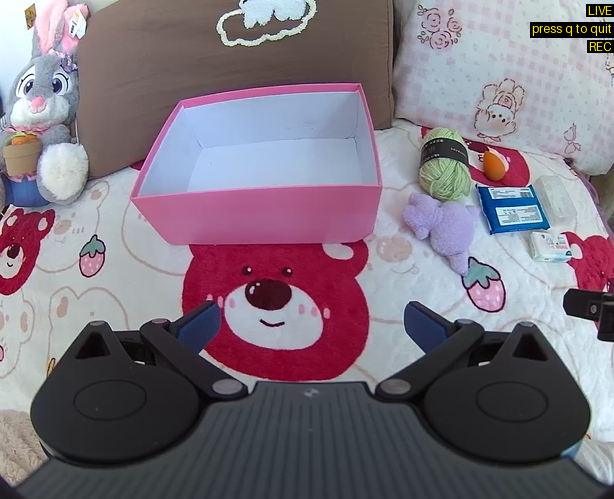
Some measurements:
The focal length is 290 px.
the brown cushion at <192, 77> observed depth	14.7 inches
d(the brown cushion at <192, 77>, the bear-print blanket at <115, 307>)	14.2 inches
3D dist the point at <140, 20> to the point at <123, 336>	21.1 inches
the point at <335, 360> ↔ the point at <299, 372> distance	1.6 inches
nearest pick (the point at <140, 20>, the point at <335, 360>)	the point at <335, 360>
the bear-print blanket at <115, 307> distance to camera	12.5 inches
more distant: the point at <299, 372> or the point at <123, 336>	the point at <299, 372>
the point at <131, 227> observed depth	15.5 inches
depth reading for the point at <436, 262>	13.4 inches
